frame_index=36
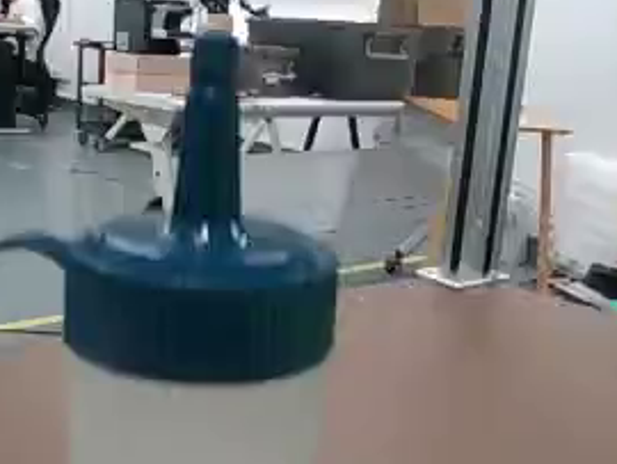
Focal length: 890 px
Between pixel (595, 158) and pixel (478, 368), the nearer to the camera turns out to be pixel (478, 368).
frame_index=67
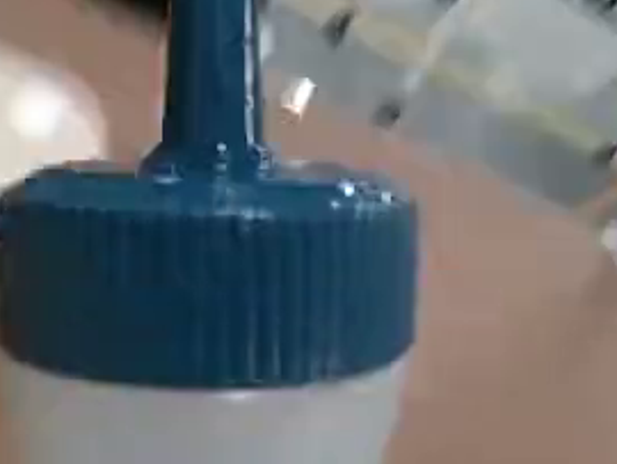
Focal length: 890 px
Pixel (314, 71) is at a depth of 2.72 m.
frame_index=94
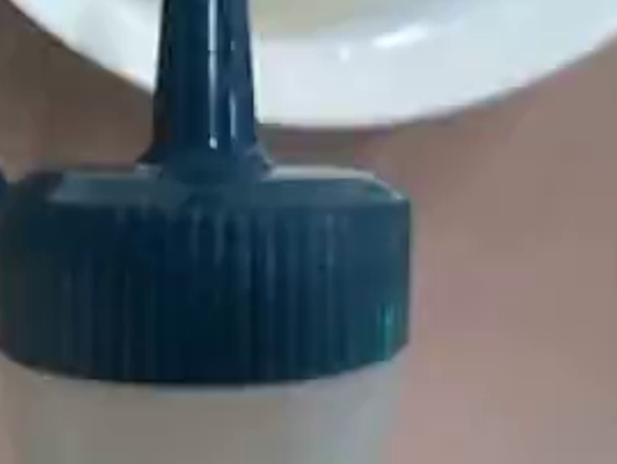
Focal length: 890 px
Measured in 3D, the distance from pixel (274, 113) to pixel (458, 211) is 0.08 m.
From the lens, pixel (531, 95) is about 0.23 m away.
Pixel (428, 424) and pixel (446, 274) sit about 0.07 m from each other.
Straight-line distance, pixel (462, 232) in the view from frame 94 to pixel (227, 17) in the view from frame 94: 0.16 m.
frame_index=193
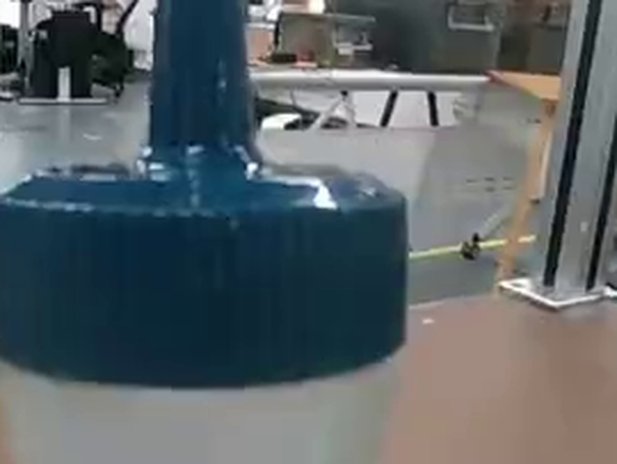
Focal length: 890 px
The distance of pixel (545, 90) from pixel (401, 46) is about 0.43 m.
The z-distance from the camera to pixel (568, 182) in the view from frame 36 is 3.67 m.
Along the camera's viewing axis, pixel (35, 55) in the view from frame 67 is 0.61 m out.
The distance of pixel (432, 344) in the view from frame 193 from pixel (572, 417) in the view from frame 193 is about 0.10 m.
